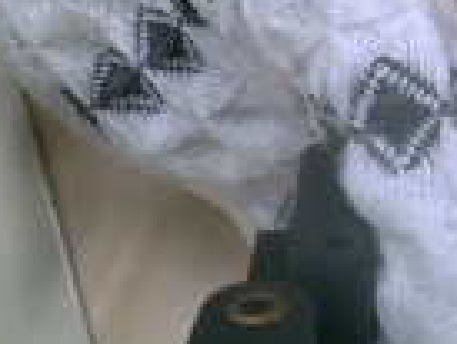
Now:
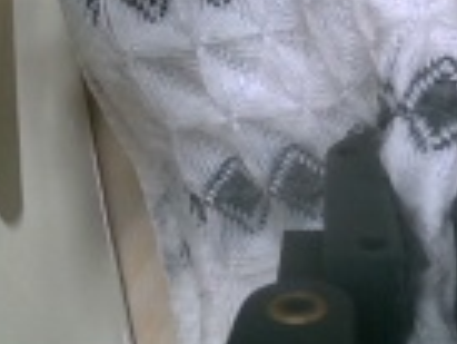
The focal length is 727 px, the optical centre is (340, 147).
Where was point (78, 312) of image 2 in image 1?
[40, 340]
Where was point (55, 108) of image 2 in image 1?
[0, 140]
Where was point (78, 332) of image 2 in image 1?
out of view
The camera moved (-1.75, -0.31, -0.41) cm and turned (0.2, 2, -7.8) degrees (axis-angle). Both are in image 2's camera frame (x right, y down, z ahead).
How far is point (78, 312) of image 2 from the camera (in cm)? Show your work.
Same point in image 1: (40, 340)
Lens distortion: small
Without the rotation = (40, 340) rotated by (-0.2, -2, 7.8) degrees = (-15, 301)
Disparity in x = -15 - 78 = -93 px
Pixels from centre = -15 - 340 = -355 px
Depth = (focal length * move right - pixels from centre * move ahead) / disparity = (727 * (-1.75) - (-355) * (-0.41)) / (-93) = (-1272.25 - 145.55) / (-93) = -1417.8 / (-93) = 15.2 cm
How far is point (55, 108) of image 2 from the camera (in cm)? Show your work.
Same point in image 1: (0, 140)
Lens distortion: small
Without the rotation = (0, 140) rotated by (-0.2, -2, 7.8) degrees = (-27, 94)
Disparity in x = -27 - 55 = -82 px
Pixels from centre = -27 - 340 = -367 px
Depth = (focal length * move right - pixels from centre * move ahead) / disparity = (727 * (-1.75) - (-367) * (-0.41)) / (-82) = (-1272.25 - 150.47) / (-82) = -1422.72 / (-82) = 17.4 cm
